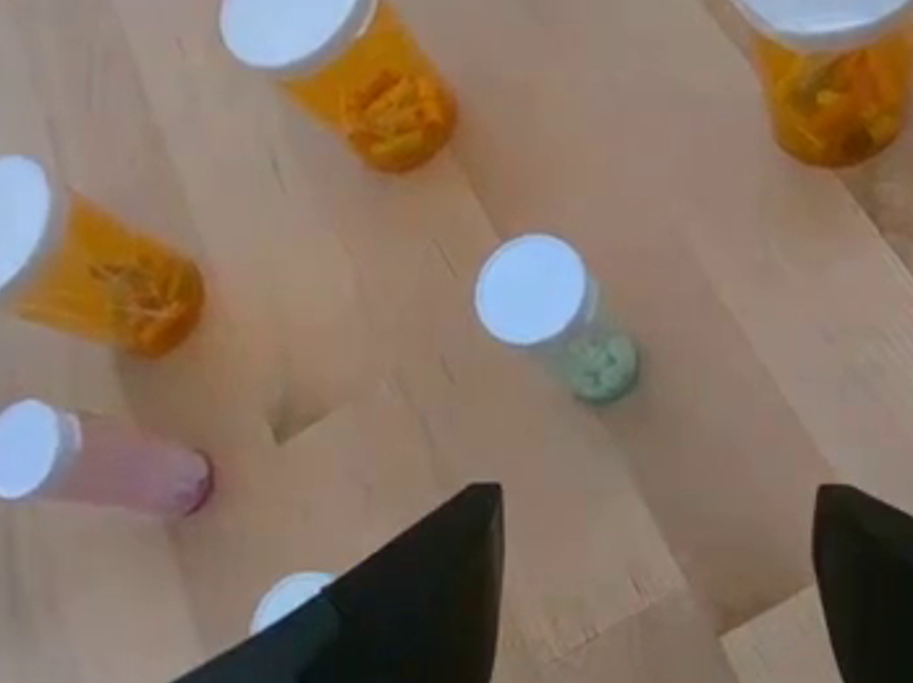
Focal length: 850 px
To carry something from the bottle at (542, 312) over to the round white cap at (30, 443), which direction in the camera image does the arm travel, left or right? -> left
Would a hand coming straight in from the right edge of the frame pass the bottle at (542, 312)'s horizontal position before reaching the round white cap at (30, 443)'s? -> yes
